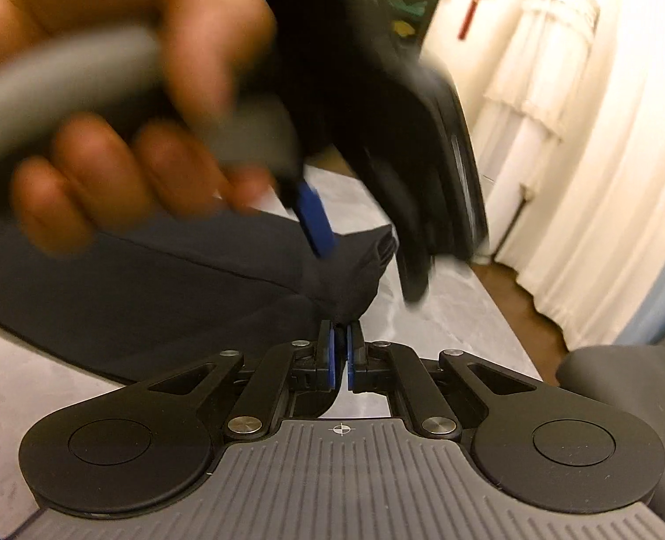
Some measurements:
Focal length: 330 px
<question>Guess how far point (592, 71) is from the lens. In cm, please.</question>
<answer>around 104.4 cm</answer>
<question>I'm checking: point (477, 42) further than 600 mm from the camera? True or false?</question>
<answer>true</answer>
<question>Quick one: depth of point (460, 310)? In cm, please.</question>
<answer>around 29.3 cm</answer>
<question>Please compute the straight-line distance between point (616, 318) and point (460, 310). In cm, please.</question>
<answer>around 127.4 cm</answer>
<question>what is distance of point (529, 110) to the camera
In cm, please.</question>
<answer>around 121.3 cm</answer>
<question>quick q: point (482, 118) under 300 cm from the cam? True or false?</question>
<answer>true</answer>
